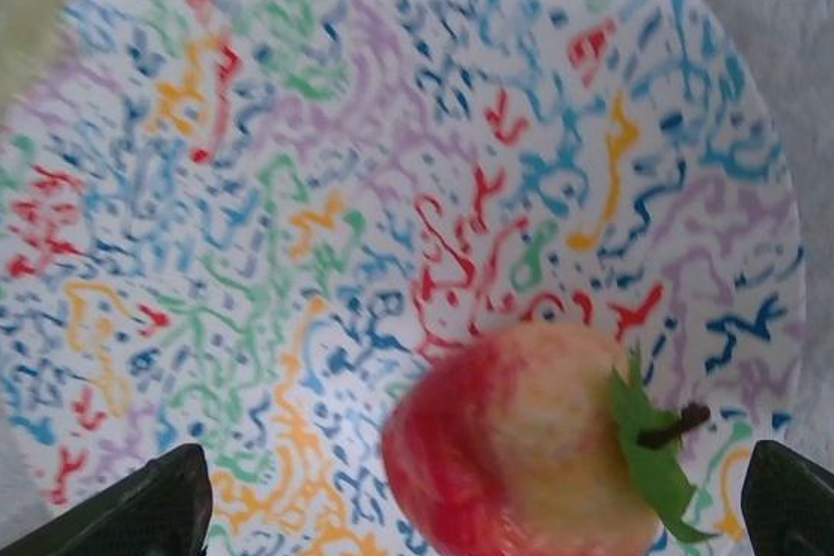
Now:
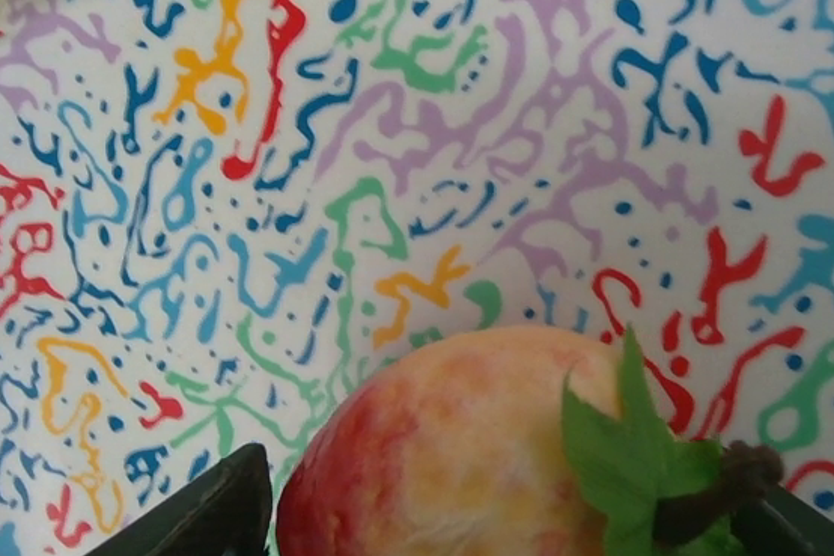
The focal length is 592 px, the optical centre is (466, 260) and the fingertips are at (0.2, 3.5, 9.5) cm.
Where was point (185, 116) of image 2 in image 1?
[165, 126]
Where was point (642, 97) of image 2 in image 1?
[433, 95]
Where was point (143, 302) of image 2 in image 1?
[140, 250]
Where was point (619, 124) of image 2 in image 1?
[422, 111]
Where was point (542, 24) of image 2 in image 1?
[377, 57]
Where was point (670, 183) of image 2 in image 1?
[452, 142]
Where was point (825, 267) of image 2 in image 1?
[535, 182]
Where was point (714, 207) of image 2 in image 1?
[475, 153]
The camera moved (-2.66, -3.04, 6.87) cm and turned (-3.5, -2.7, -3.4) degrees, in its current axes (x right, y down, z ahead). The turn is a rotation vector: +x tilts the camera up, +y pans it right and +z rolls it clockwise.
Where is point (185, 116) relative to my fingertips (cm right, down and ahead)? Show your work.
Same point in image 1: (165, 126)
Lens distortion: small
Corrected for the turn = (165, 126) rotated by (3.5, 2.7, 3.4) degrees = (204, 74)
Shift in y = 74 - 116 = -42 px
Pixels from centre = 74 - 260 = -186 px
Depth = (focal length * move down - pixels from centre * move ahead) / shift = (592 * (-3.04) - (-186) * 6.87) / (-42) = (-1799.68 - (-1277.82)) / (-42) = -521.86 / (-42) = 12.4 cm
Right of the camera = (x - centre x) * depth / focal length = (185 - 466) * 12.4 / 592 = -5.9 cm
Down from the camera = (y - centre y) * depth / focal length = (116 - 260) * 12.4 / 592 = -3.0 cm
Offset = (right, down, depth) - fingertips = (-5.9, -3.0, 12.4) - (0.2, 3.5, 9.5) = (-6.1, -6.5, 2.9) cm
Between the fingers? no
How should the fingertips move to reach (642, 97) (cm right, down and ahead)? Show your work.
Same point in image 1: (433, 95)
Lens distortion: small
Corrected for the turn = (433, 95) rotated by (3.5, 2.7, 3.4) degrees = (472, 55)
Shift in x = 472 - 642 = -170 px
Pixels from centre = 472 - 466 = 6 px
Depth = (focal length * move right - pixels from centre * move ahead) / shift = (592 * (-2.66) - 6 * 6.87) / (-170) = (-1574.72 - 41.22) / (-170) = -1615.94 / (-170) = 9.5 cm
Right of the camera = (x - centre x) * depth / focal length = (642 - 466) * 9.5 / 592 = 2.8 cm
Down from the camera = (y - centre y) * depth / focal length = (97 - 260) * 9.5 / 592 = -2.6 cm
Offset = (right, down, depth) - fingertips = (2.8, -2.6, 9.5) - (0.2, 3.5, 9.5) = (2.6, -6.1, 0.0) cm
Between the fingers? no
